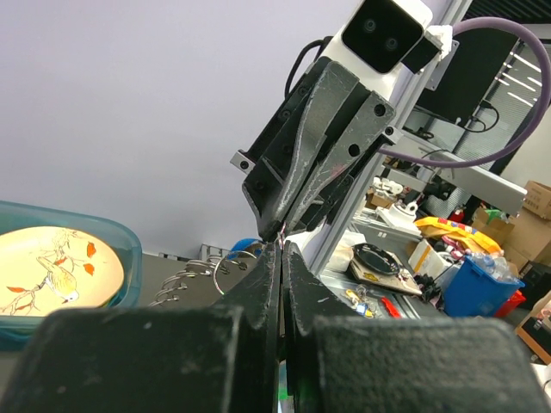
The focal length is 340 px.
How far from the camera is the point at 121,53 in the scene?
570 mm

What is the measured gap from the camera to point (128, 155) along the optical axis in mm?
660

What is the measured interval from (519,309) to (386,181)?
2.78 metres

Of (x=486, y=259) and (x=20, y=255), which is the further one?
(x=486, y=259)

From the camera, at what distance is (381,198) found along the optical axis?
1481mm

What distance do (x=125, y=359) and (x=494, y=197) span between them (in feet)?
3.16

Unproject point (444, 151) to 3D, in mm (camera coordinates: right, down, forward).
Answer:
(443, -151, 900)

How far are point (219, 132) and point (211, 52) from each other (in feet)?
0.49

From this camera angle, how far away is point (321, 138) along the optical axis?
7.63 inches

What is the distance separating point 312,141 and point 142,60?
0.52m

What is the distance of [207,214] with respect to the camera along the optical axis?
75.7 centimetres

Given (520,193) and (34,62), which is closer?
(34,62)

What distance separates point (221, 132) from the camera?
670 millimetres

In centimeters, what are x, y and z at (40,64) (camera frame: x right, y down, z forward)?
(-40.3, -24.0, 55.9)

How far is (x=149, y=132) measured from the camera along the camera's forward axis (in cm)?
64.6

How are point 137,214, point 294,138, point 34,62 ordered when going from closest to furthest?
point 294,138
point 34,62
point 137,214

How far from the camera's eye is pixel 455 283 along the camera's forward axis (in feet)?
9.03
